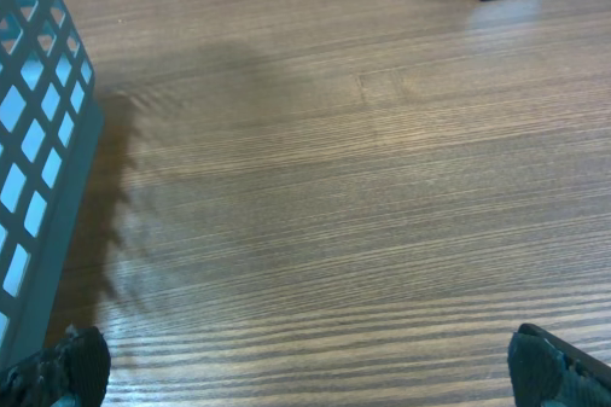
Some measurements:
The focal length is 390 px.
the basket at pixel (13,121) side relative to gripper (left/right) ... left
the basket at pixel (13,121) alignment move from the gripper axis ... 0.163m left / 0.022m up
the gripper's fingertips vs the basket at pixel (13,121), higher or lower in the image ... lower
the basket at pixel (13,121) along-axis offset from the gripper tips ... 0.141m
